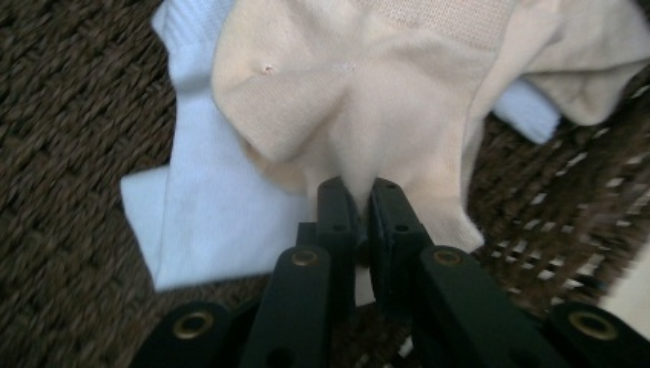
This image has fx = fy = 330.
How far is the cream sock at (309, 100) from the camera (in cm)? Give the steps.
Real size: about 7.3 cm
Edge pixels: (214, 88), (466, 122)
Size in the image = sqrt((466 - 214)^2 + (122 - 88)^2) = 254 px
Depth = focal length * real size / size in the image = 330 * 7.3 / 254 = 9.5 cm
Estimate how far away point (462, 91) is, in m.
0.095
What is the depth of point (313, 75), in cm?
9.1
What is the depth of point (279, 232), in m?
0.137
